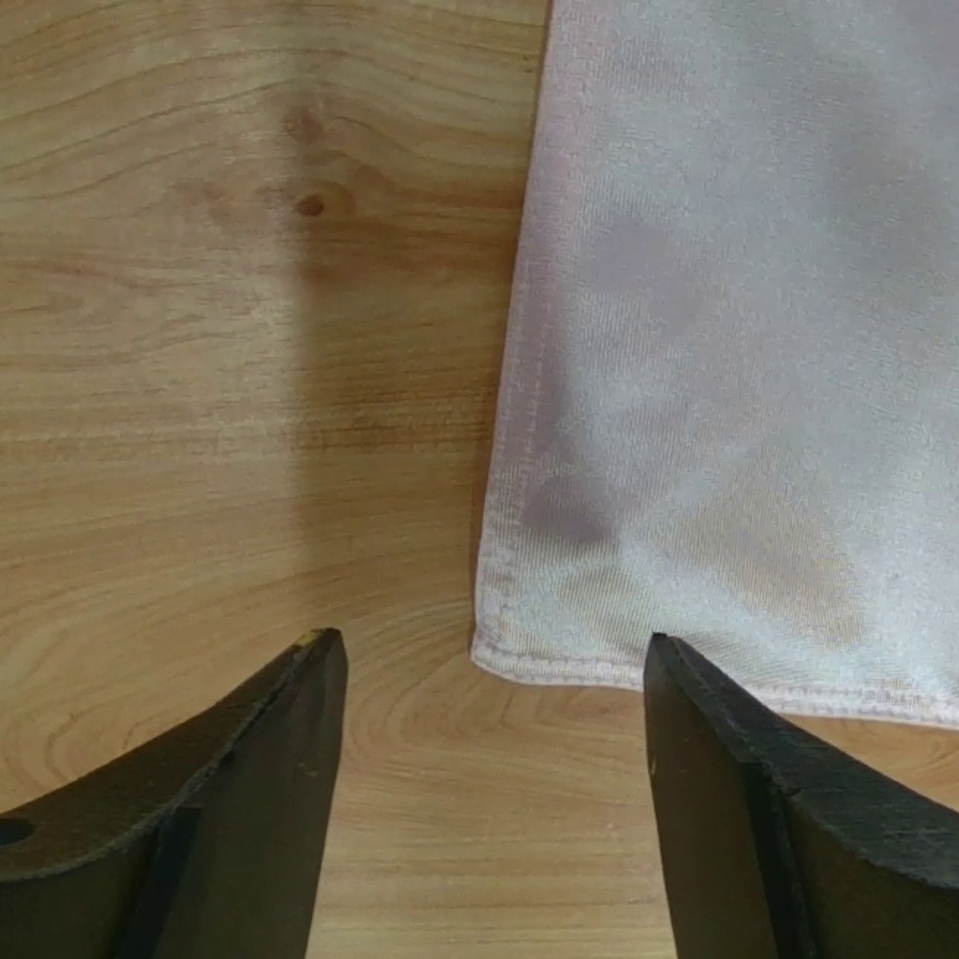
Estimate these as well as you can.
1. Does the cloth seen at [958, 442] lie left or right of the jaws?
right
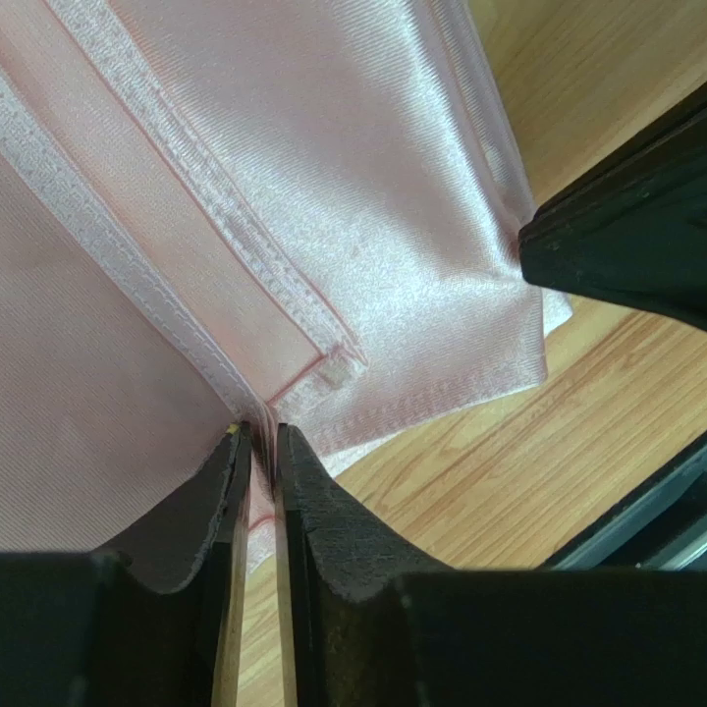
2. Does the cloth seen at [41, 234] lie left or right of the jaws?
left
